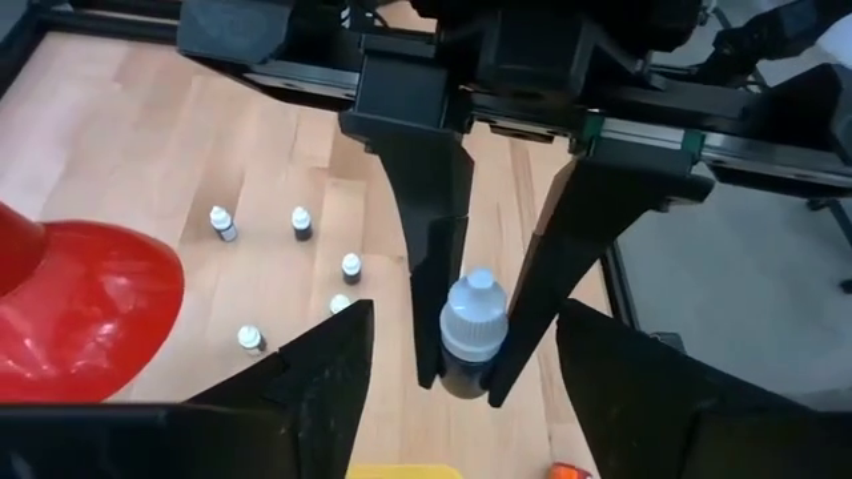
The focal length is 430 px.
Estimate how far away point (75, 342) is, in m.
0.216
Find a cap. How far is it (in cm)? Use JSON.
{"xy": [249, 333], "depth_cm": 37.2}
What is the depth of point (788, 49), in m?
0.565
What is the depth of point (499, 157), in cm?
57.3
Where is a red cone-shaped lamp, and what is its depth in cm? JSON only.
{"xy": [89, 274], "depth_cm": 22.4}
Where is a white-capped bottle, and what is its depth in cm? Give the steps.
Pixel: (474, 321)
Endpoints: (442, 334), (506, 333)
Span in the image = sqrt((506 - 442)**2 + (334 - 333)**2) = 64 px
Physical span ~ 1.7 cm
Depth = focal length * physical span / span in the image = 430 * 1.7 / 64 = 11.4 cm
